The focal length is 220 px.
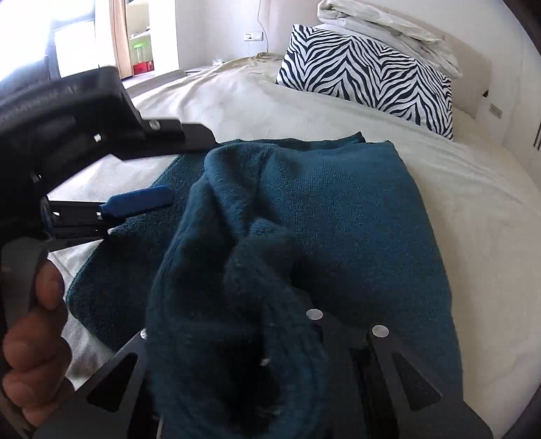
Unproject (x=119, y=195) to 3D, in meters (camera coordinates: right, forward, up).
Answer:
(-0.110, 0.127, 0.017)

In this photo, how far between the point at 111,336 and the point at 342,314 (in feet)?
0.446

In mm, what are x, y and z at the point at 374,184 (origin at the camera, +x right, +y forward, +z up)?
(81, 151, 27)

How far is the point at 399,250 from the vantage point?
0.120 m

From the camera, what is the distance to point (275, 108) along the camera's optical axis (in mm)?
373

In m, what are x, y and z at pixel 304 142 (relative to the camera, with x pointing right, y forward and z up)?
(0.041, 0.247, 0.093)

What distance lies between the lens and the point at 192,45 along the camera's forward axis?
1409mm

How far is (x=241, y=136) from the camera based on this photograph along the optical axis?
0.918 ft

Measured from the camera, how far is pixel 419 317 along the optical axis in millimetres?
92

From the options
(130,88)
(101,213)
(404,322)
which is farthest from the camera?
(130,88)

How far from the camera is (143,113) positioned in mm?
360

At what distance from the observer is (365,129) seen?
34.0 cm

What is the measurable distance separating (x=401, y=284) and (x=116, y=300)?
0.174m

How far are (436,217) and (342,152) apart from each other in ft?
0.434

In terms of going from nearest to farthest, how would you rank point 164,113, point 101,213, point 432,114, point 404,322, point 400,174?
point 404,322, point 101,213, point 400,174, point 164,113, point 432,114

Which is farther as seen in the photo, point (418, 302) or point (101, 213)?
point (101, 213)

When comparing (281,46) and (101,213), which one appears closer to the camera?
(101,213)

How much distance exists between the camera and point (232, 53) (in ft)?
5.087

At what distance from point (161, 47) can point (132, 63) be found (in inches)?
19.44

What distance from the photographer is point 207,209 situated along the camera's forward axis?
0.121m

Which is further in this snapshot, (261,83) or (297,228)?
(261,83)

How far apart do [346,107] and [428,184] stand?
0.294 metres
